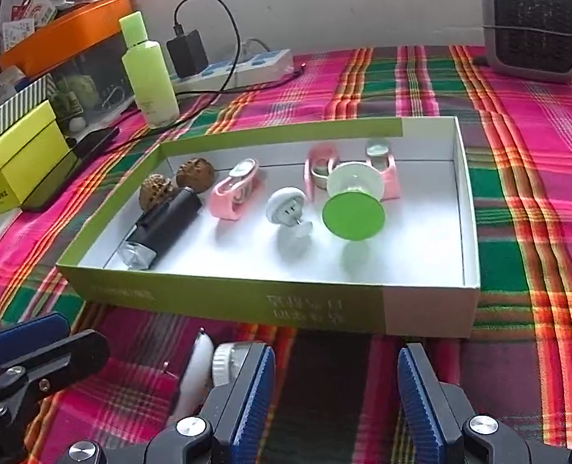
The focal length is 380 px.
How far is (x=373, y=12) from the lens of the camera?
0.551m

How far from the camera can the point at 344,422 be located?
13.7 cm

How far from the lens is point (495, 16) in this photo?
0.317 metres

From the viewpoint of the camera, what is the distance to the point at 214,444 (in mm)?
72

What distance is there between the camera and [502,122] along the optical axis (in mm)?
276

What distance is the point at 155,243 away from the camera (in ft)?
0.776

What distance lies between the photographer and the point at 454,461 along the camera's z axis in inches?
2.47

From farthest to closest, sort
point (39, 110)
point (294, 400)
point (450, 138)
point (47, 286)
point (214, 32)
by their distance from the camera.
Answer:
point (214, 32)
point (39, 110)
point (47, 286)
point (450, 138)
point (294, 400)

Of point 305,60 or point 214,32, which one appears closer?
point 305,60

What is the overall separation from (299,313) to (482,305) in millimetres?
87

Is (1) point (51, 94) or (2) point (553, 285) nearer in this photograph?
(2) point (553, 285)

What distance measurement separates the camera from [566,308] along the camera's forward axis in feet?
0.462

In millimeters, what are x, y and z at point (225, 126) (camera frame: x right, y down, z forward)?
(-67, -114, 392)

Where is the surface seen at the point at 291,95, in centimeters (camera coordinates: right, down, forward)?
(0.4, -15.8, 41.7)

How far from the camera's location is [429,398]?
3.21 inches

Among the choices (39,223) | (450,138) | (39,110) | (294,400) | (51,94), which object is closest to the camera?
(294,400)

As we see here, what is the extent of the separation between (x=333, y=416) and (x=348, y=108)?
28.4cm

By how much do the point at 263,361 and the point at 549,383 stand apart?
0.119 m

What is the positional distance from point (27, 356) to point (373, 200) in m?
0.176

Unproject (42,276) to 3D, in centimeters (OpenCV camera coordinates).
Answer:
(-21.6, 3.4, 28.0)

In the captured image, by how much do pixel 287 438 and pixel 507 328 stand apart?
0.357 feet

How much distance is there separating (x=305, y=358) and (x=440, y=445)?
103 millimetres

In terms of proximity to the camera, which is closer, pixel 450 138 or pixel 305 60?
pixel 450 138
